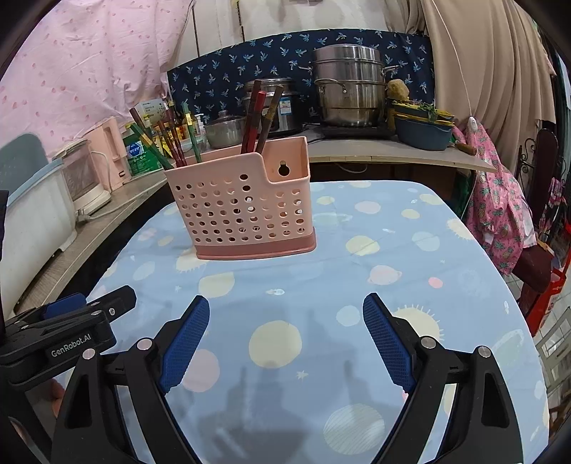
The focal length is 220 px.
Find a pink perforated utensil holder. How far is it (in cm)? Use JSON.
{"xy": [242, 207], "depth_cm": 26.8}
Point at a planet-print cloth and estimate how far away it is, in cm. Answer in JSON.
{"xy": [286, 379], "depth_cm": 17.0}
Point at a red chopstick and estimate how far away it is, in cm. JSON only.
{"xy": [252, 132], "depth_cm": 20.9}
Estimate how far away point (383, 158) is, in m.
0.547
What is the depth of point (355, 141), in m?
0.699
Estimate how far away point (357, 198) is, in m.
0.414
